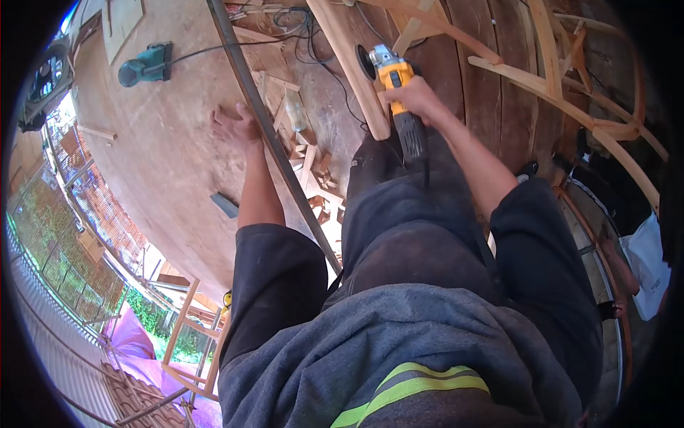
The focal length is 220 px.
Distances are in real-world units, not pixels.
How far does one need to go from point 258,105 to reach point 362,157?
48.6 cm

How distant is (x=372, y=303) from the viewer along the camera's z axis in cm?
16.7

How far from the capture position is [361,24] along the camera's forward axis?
2.567 feet

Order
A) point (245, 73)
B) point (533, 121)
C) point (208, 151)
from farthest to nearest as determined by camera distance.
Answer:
point (533, 121) > point (208, 151) > point (245, 73)

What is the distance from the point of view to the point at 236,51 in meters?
0.354

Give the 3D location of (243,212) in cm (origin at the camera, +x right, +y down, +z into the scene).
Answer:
(-17.0, 0.2, 34.3)

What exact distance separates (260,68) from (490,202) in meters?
1.215

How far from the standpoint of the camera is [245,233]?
1.028 ft

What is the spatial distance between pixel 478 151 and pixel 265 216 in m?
0.368

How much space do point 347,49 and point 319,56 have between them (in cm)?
71.4

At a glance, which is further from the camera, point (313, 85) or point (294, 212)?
point (313, 85)

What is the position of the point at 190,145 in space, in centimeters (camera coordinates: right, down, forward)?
(-44.0, -18.8, 49.2)

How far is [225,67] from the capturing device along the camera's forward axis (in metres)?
0.353

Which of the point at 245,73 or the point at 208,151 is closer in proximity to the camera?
the point at 245,73

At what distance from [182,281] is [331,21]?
288.7cm

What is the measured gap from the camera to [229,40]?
1.073 feet

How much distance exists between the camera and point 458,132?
1.027ft

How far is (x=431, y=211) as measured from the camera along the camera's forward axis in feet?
1.606

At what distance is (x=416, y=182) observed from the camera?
22.39 inches

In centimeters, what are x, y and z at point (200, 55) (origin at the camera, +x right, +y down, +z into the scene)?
(-33.0, -35.7, 32.2)

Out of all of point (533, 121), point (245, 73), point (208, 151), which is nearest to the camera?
point (245, 73)

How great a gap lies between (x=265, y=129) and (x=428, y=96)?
37.6 cm
